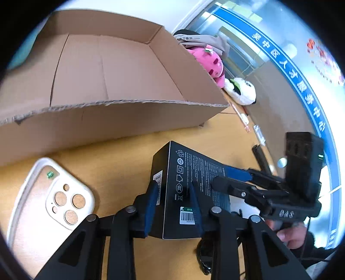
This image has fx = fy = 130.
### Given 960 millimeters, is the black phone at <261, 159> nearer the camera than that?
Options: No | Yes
Yes

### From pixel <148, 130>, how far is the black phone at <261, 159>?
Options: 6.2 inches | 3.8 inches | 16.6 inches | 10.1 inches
16.6 inches

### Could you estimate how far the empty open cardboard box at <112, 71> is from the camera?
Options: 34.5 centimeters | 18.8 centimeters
18.8 centimeters

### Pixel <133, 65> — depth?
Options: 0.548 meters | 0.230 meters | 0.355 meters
0.230 meters

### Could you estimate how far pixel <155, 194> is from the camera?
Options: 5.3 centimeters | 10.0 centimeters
10.0 centimeters

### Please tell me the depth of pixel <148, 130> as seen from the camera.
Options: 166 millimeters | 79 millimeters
166 millimeters

